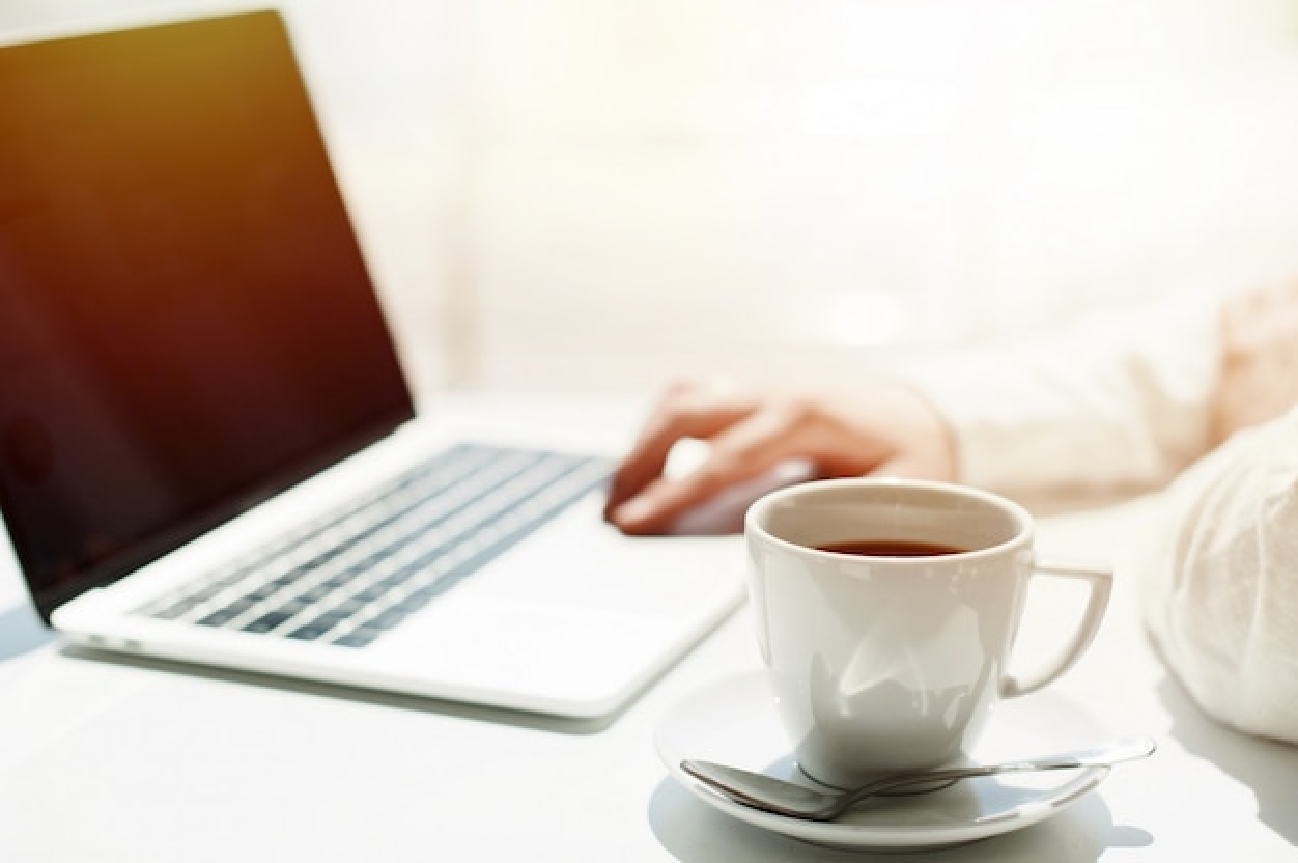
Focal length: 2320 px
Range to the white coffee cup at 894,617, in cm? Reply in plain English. The camera sees the white coffee cup at 894,617 at a depth of 72.9 centimetres.
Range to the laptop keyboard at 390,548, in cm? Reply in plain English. The camera sees the laptop keyboard at 390,548 at a depth of 97.0 centimetres.
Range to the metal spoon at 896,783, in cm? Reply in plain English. The camera sees the metal spoon at 896,783 at a depth of 74.0 centimetres.
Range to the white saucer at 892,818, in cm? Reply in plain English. The camera sees the white saucer at 892,818 at a depth of 73.0 centimetres.
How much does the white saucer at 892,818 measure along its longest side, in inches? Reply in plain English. The longest measurement of the white saucer at 892,818 is around 5.7 inches.
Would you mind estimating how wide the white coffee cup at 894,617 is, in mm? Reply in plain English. The real-world width of the white coffee cup at 894,617 is close to 93 millimetres.
